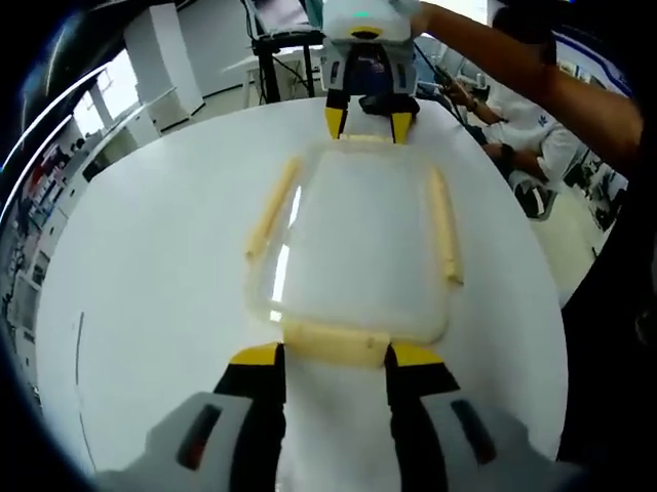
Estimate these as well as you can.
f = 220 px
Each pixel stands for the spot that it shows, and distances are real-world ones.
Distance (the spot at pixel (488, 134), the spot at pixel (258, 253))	93.0 centimeters
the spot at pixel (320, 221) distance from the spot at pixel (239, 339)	11.3 centimeters
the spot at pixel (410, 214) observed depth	17.8 centimeters
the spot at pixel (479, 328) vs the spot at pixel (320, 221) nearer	The spot at pixel (479, 328)
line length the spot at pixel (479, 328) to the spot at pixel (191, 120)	406.4 centimeters
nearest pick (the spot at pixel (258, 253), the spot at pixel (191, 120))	The spot at pixel (258, 253)
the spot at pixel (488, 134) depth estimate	61.7 centimeters
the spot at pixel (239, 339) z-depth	13.0 centimeters
